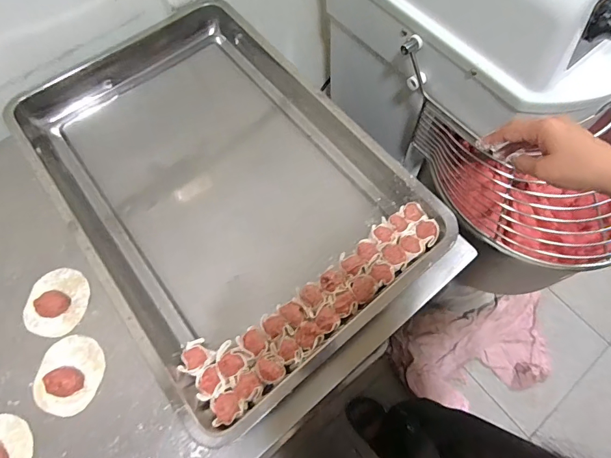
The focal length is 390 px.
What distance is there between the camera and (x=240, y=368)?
18.18 inches

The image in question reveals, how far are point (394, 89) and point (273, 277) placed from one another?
1.486 feet

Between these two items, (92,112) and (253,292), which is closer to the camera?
(253,292)

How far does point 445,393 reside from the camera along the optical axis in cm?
115.5

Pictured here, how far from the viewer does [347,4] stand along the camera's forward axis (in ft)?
2.260

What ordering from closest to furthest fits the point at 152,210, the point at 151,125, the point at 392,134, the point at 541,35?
the point at 541,35 → the point at 152,210 → the point at 151,125 → the point at 392,134

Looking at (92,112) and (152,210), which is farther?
(92,112)

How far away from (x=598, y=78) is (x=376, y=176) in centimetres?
41.1

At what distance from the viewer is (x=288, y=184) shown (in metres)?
0.580

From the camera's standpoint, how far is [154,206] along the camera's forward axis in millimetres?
580

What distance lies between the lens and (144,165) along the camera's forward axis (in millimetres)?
615

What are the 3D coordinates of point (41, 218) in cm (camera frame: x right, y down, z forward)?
(-36.9, -1.7, 57.5)

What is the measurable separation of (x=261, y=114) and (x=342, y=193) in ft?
0.629

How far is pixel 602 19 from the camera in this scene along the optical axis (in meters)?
0.458

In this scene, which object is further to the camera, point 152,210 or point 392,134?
point 392,134

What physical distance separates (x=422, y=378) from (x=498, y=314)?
313 millimetres

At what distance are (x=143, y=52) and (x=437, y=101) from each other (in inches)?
19.99

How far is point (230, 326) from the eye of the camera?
504 millimetres

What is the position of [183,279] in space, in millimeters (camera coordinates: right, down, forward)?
(-159, 64, 533)

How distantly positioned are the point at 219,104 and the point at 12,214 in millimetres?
335

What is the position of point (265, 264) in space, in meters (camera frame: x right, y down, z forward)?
(-0.053, 0.046, 0.537)

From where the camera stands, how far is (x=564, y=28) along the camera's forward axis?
0.441m

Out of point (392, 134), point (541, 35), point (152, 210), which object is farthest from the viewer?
point (392, 134)
